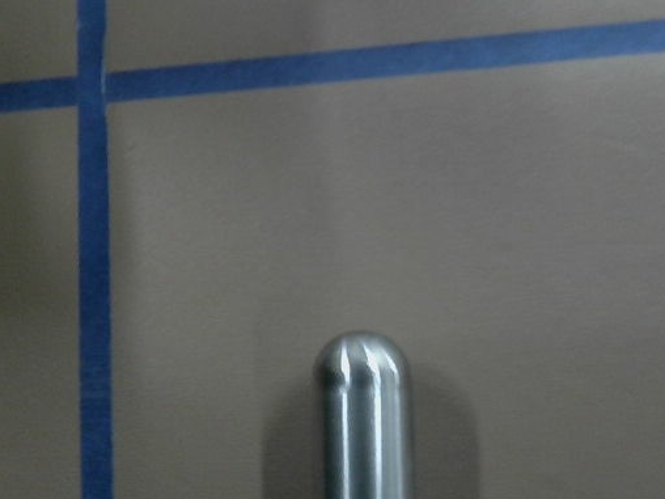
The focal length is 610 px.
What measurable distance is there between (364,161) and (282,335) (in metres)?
0.055

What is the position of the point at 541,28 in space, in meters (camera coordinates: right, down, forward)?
(0.060, -0.064, 0.176)

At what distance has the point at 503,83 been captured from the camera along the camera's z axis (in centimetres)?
17.5

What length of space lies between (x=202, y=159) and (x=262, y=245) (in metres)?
0.032

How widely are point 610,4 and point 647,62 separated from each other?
0.065 ft

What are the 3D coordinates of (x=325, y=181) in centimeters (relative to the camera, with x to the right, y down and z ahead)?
(-0.2, -2.0, 17.6)

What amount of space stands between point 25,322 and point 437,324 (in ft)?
0.398

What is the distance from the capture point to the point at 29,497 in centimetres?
17.5

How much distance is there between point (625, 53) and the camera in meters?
0.172

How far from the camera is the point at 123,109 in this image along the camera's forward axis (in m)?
0.185

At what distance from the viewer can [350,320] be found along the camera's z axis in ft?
0.560

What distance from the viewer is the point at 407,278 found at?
17.0cm

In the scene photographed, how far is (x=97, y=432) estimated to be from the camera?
0.175 m

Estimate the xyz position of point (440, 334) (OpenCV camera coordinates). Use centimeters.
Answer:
(3.0, 2.3, 16.7)

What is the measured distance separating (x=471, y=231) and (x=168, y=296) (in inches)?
3.51

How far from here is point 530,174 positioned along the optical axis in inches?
6.73

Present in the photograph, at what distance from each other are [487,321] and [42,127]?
0.146 meters

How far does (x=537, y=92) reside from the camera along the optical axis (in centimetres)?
17.4
